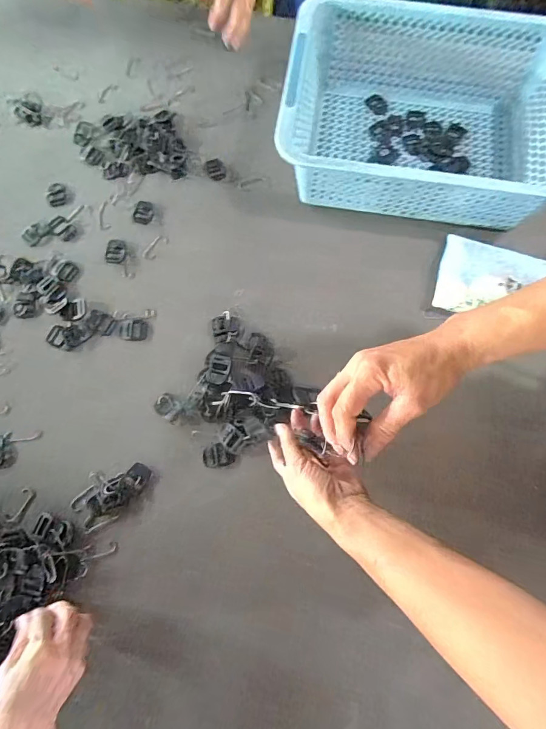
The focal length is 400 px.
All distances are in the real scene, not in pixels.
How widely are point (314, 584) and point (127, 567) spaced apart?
0.714 feet

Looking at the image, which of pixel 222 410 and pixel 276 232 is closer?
pixel 222 410

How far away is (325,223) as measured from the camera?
0.60m

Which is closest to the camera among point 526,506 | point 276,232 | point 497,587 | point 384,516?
point 497,587

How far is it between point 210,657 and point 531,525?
15.48 inches

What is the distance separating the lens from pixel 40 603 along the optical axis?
453 mm

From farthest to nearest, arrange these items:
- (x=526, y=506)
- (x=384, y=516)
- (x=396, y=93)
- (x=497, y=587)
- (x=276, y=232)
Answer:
(x=396, y=93)
(x=276, y=232)
(x=526, y=506)
(x=384, y=516)
(x=497, y=587)

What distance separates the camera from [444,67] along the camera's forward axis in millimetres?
624

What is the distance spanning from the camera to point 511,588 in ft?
0.92

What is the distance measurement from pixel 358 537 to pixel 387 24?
688 millimetres

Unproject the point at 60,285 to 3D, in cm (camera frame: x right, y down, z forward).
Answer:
(-29.9, -11.0, 56.6)

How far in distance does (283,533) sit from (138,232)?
45.9cm

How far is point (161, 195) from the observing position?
1.997 feet

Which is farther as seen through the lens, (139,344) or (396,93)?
(396,93)

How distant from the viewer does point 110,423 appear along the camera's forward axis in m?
0.52

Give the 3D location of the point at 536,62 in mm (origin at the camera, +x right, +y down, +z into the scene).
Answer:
(391, -447, 599)

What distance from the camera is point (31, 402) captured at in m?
0.52

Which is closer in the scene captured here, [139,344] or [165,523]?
[165,523]

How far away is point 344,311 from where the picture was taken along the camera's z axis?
556 mm

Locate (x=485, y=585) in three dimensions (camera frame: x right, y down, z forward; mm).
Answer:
(150, 156, 285)

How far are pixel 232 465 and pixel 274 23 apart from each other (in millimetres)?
726

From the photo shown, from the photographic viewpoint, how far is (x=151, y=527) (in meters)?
0.48

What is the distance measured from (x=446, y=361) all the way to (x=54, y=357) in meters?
0.48
